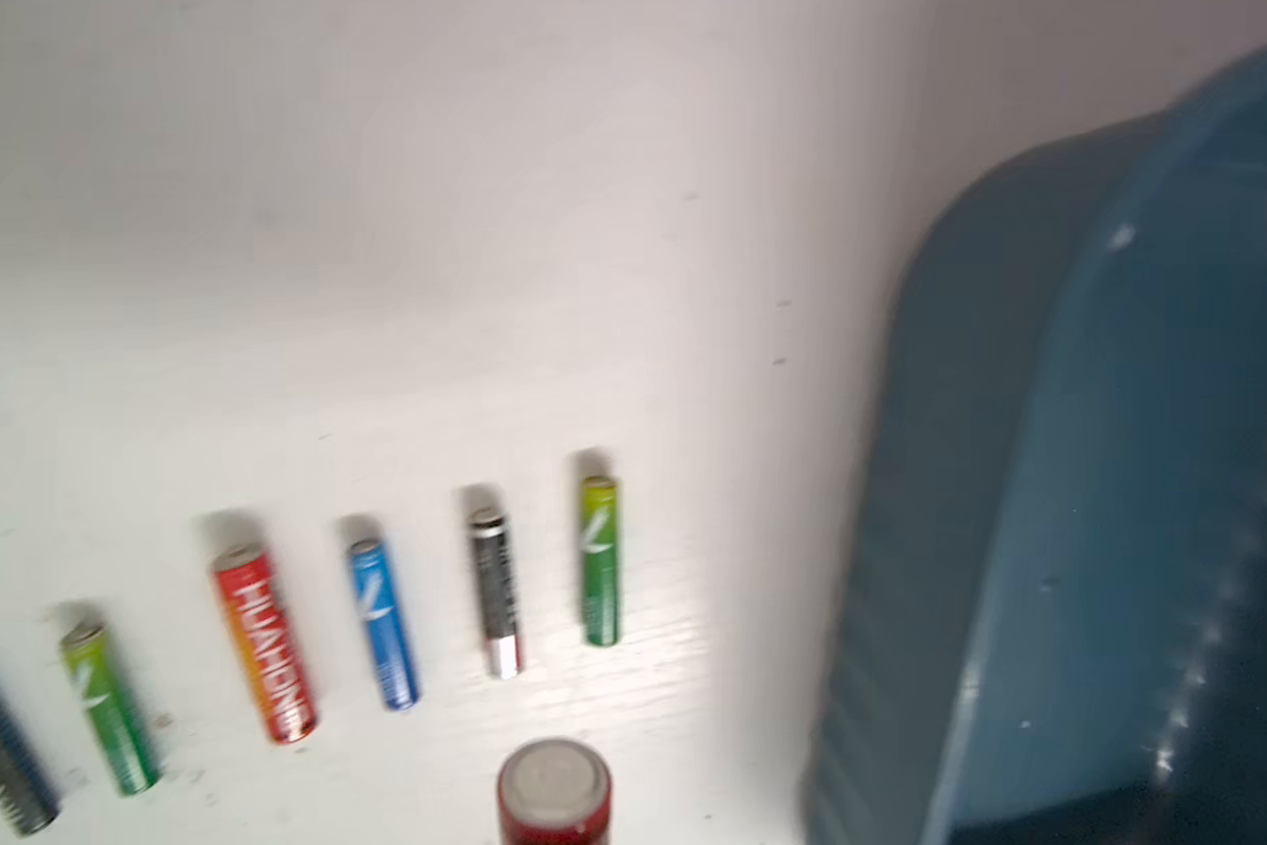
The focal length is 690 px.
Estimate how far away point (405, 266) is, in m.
0.15
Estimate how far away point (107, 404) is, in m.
0.15
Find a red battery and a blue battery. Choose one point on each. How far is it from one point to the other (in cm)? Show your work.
Red battery: at (555, 785), depth ~ 7.7 cm
Blue battery: at (379, 607), depth ~ 17.1 cm
Difference in the image plane ~ 4.7 cm
Depth difference = 17.1 - 7.7 = 9.4 cm
Distance = sqrt(difference in the image plane**2 + depth difference**2) = sqrt(4.7**2 + 9.4**2) = 10.5 cm
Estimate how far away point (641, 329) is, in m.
0.17
